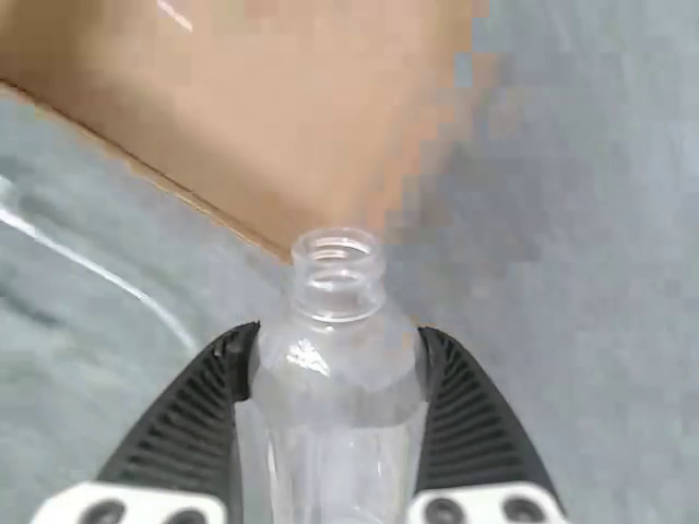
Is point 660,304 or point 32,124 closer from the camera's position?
point 32,124

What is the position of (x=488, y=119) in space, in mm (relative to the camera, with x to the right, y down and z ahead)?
(68, -75, 258)

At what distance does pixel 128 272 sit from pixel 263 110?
0.10m

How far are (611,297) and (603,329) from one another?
18 mm

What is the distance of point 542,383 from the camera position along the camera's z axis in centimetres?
27.0

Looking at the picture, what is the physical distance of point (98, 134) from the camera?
0.744 ft

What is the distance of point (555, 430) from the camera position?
10.83 inches

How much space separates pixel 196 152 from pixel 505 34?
0.546ft

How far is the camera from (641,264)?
10.79 inches

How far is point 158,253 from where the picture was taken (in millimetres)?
226

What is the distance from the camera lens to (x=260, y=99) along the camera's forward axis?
0.24 metres

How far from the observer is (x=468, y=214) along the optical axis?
0.847 feet

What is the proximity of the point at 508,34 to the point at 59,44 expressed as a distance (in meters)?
0.21

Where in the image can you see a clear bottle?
(333, 361)

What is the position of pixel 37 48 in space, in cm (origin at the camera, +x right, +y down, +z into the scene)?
(-13.8, -9.2, 21.0)

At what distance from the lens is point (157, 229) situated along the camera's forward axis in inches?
8.84

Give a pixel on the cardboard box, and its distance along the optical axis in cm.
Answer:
(274, 98), 24.2 cm
